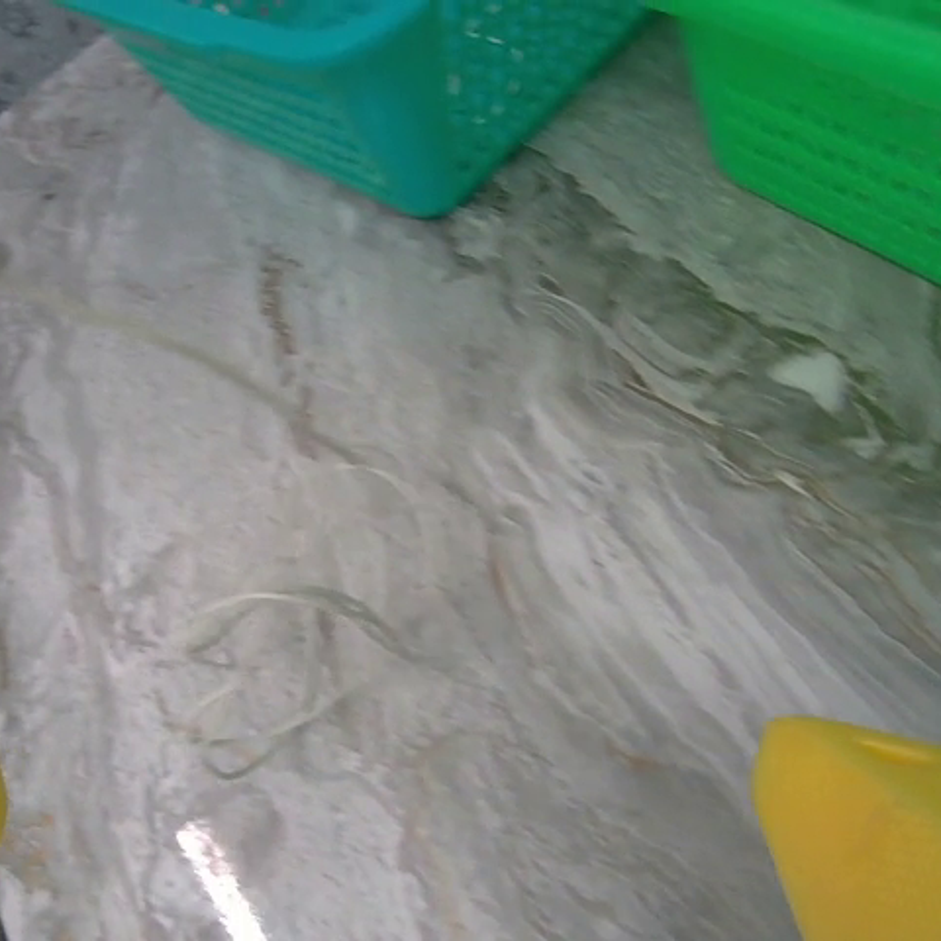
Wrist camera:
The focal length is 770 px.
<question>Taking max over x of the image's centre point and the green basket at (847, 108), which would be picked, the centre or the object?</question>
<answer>The object</answer>
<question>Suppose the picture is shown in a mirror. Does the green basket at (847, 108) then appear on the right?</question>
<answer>No</answer>
